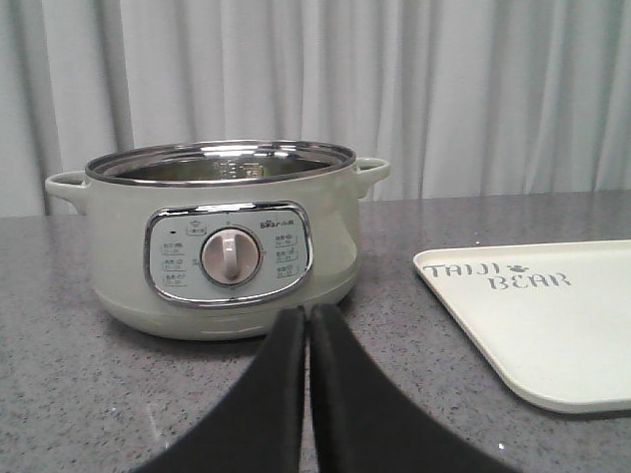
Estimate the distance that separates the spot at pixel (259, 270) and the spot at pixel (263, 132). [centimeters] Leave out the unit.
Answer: 48.7
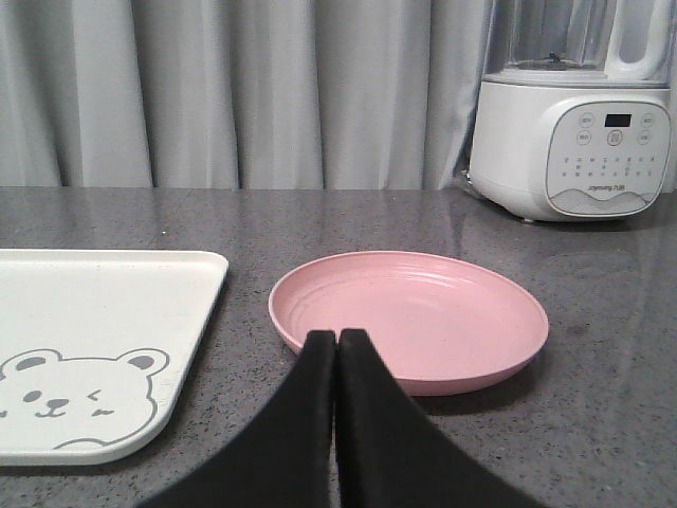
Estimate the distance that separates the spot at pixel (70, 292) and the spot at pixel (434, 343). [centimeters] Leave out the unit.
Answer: 29.8
